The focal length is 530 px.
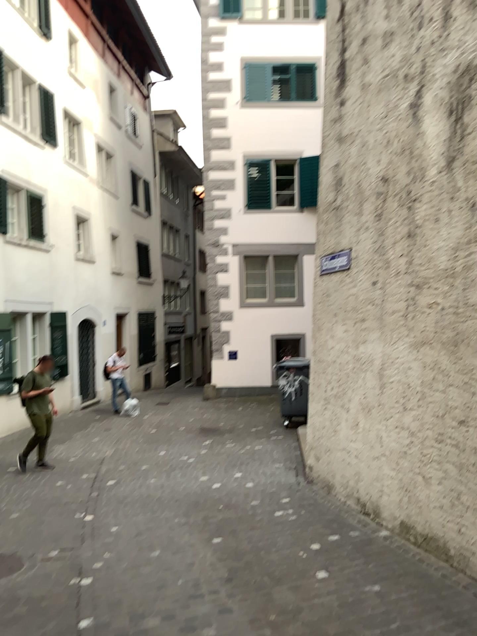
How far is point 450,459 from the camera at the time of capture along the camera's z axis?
375 centimetres

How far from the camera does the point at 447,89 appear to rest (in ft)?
12.8

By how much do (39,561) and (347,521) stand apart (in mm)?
2741

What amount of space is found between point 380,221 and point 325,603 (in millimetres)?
3247

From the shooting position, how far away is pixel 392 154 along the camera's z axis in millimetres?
4719

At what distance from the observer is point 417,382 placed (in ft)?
13.7

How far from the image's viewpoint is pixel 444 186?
3.88m

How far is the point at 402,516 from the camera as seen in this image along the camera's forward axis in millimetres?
4363

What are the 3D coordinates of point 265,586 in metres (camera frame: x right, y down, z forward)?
(0.19, 1.92, 3.78)

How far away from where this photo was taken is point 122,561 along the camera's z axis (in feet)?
14.6

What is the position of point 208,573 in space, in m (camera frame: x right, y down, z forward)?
(-0.24, 1.99, 4.08)

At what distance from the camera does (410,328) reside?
432 centimetres

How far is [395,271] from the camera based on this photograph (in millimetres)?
4617

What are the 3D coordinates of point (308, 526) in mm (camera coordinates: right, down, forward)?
(631, 1937, 4875)
